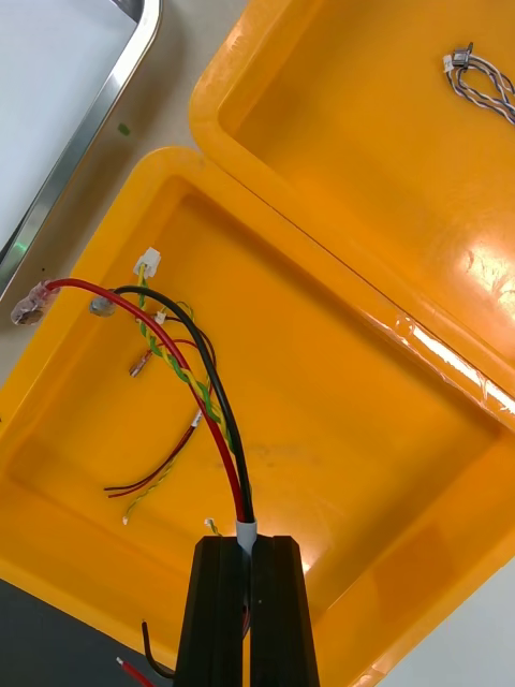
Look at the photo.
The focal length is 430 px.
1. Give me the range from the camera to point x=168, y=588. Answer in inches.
That's 14 inches.
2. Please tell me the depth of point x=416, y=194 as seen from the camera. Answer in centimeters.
About 28 centimeters from the camera.
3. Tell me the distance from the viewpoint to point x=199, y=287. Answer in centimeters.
Around 30 centimeters.
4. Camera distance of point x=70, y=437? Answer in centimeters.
33 centimeters, roughly.
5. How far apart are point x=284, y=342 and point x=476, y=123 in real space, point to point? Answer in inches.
About 8 inches, straight-line.
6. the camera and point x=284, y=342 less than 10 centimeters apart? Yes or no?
No.
